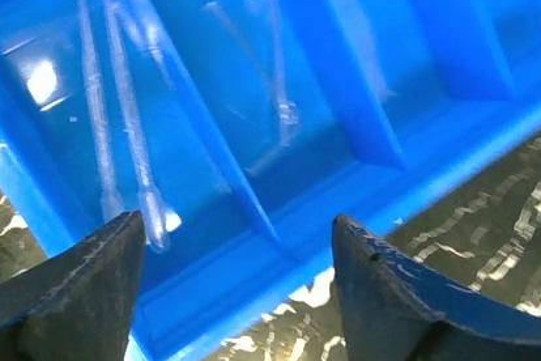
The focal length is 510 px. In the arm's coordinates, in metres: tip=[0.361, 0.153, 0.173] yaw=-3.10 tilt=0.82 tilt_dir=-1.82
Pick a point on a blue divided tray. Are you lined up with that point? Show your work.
Blue divided tray: at (245, 41)
Where the gripper would land, going straight down: (159, 166)
Gap right in the picture ≈ 0.051 m
Gap up in the picture ≈ 0.075 m
Picture right, in the arm's axes = (cos(yaw), sin(yaw)) = (cos(-3.10), sin(-3.10)) = (-0.999, -0.042)
Picture up, in the arm's axes = (-sin(yaw), cos(yaw)) = (0.042, -0.999)
Move = gap right * picture right + gap up * picture up = 0.051 * (-0.999, -0.042) + 0.075 * (0.042, -0.999) = (-0.048, -0.077) m
New position = tip + move = (0.361, 0.153) + (-0.048, -0.077) = (0.313, 0.076) m
Length of the move = sqrt((-0.048)^2 + (-0.077)^2) = 0.091 m
Lined up (within 0.02 m)? 0.091 >= 0.02, so no
